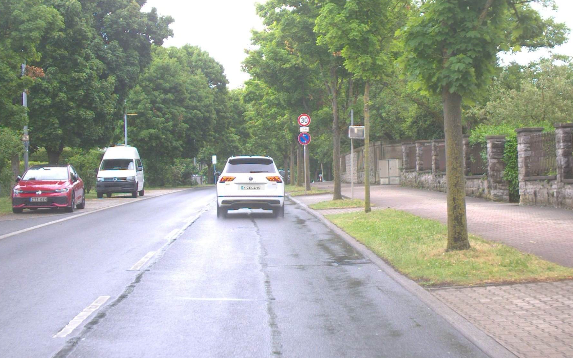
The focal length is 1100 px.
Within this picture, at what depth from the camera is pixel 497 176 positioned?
1333 inches

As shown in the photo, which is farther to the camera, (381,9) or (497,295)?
(381,9)

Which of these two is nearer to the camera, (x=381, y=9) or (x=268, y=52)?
(x=381, y=9)

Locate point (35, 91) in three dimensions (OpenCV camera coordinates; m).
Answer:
(-9.03, -3.14, 39.47)

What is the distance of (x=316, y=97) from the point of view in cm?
5382

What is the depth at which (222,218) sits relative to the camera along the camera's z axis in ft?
87.0

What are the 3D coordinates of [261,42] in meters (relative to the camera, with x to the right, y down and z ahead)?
(-1.24, -6.72, 54.32)

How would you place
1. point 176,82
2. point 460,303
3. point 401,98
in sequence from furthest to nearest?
1. point 176,82
2. point 401,98
3. point 460,303

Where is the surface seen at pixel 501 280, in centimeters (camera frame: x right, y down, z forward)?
(238, 111, 1220)

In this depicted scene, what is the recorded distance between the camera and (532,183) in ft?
96.7

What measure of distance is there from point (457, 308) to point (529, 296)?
3.44ft

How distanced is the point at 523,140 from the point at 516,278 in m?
21.2

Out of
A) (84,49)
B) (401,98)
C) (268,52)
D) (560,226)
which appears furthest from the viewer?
(401,98)

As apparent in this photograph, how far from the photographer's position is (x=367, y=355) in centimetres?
824

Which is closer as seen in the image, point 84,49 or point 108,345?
point 108,345

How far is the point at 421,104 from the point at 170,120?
26013 millimetres

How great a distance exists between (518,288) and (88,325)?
4.74 meters

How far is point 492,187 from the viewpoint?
34.5 m

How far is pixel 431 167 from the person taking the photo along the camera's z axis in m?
47.0

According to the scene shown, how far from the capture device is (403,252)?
1566 cm

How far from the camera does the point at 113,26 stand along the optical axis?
52765 millimetres

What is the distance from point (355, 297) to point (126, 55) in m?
41.7

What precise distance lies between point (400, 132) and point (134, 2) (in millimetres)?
18988
